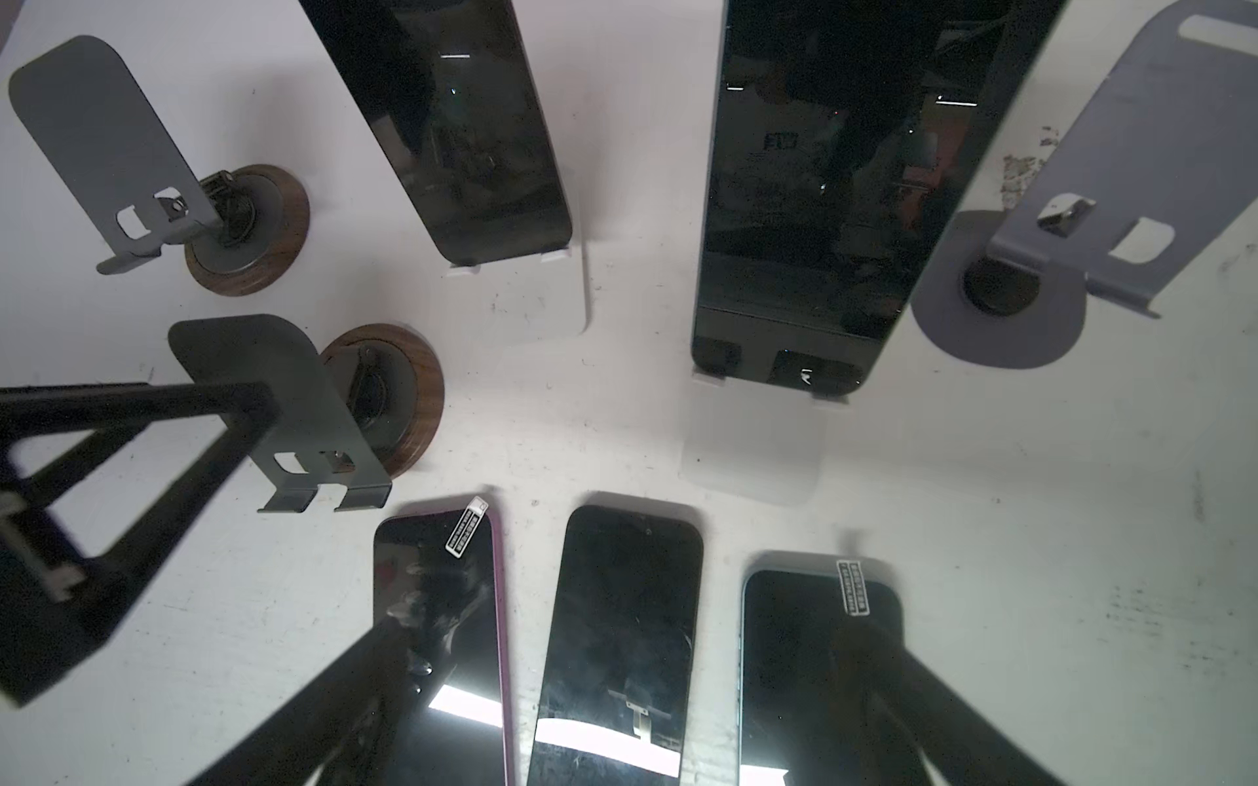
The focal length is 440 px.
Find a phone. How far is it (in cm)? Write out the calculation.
Pixel: (609, 735)
Edge pixels: (549, 644), (691, 660)
Size in the image = √((691 - 549)² + (660 - 644)²) = 143 px
Physical size ≈ 7.2 cm
Depth = focal length · physical size / size in the image = 440 · 7.2 / 143 = 22.2 cm
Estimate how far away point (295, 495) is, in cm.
23.9
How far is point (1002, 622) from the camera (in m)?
0.203
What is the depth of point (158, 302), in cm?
31.8
